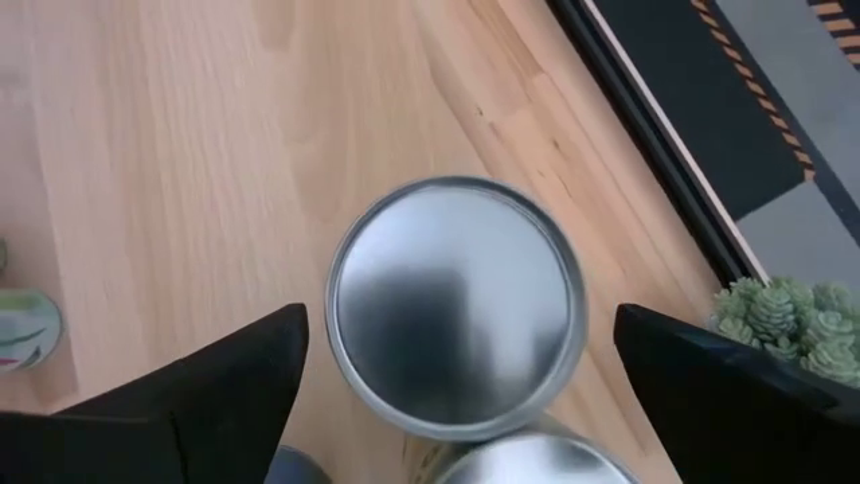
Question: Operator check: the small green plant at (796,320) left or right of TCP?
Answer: right

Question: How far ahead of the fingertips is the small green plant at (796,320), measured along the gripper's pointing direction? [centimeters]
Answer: 13.2 cm

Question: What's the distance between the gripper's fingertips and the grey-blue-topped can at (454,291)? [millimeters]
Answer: 10 mm

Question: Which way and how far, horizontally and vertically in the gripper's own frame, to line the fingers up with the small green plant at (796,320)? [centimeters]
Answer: right by 21.2 cm and down by 7.9 cm

